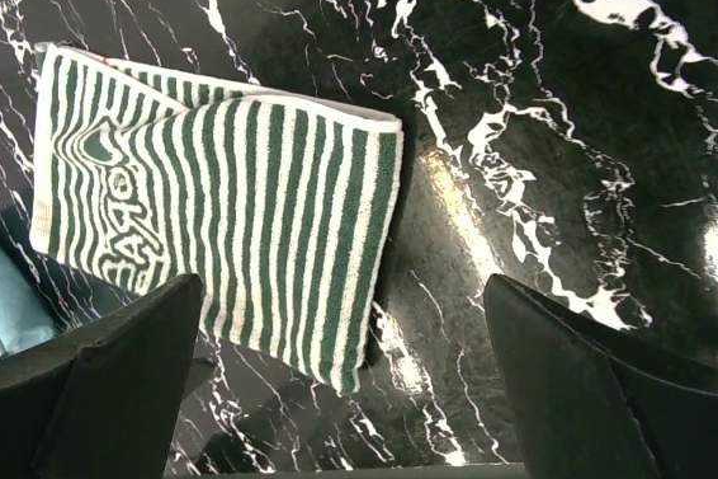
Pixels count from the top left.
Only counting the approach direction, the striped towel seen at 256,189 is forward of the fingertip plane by 15.3 centimetres.
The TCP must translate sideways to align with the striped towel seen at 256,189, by 5.9 centimetres to the left.
